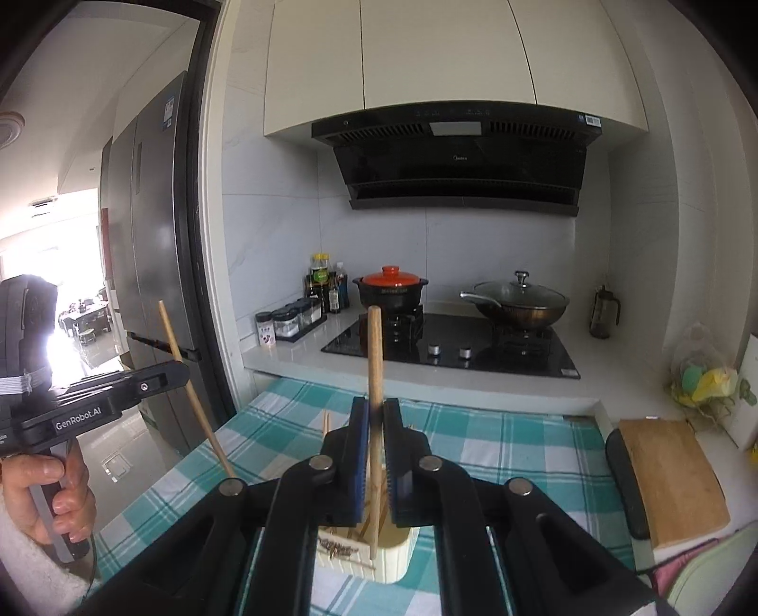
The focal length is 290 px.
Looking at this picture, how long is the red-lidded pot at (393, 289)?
226 mm
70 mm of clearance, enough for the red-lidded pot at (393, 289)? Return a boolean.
false
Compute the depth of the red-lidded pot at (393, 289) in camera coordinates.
880 mm
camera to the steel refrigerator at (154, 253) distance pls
828 mm
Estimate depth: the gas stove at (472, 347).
839 mm
